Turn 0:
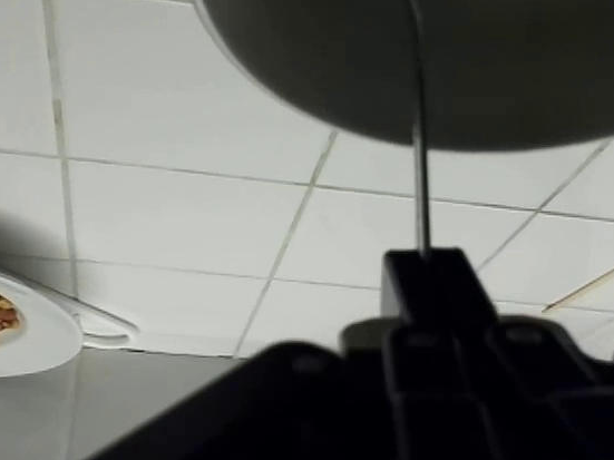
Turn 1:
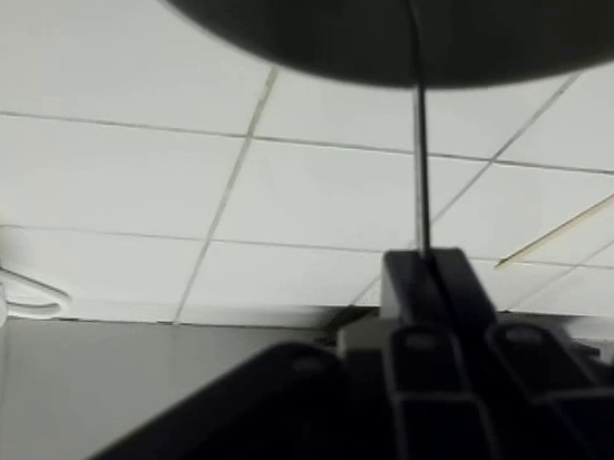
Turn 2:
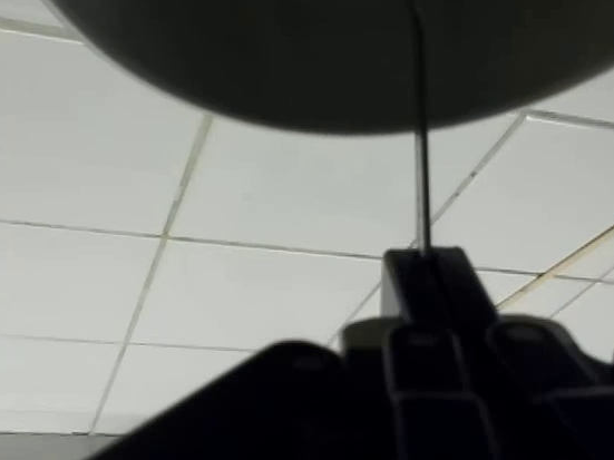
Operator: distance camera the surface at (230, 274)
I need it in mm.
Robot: Estimated at 385 millimetres.
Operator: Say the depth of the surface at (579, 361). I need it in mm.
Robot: About 125 millimetres from the camera.
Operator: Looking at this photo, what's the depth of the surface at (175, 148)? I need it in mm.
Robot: 300 millimetres.
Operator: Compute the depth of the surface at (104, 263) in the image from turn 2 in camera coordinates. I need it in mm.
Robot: Close to 368 millimetres.
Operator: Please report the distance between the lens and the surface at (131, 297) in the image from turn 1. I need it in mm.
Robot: About 531 millimetres from the camera.
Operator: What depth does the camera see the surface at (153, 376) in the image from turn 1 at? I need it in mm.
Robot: Depth: 564 millimetres.
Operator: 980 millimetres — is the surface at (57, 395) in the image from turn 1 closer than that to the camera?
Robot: Yes
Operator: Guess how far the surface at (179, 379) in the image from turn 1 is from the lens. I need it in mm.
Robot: It's about 567 millimetres away.
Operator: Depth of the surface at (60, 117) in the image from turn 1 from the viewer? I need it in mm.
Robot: Depth: 325 millimetres.
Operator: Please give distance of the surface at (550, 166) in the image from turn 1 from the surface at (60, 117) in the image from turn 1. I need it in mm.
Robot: Roughly 216 millimetres in a straight line.
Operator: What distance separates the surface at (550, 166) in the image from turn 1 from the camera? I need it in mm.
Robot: 374 millimetres from the camera.
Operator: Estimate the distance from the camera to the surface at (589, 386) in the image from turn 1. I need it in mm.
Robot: I'd say 112 millimetres.
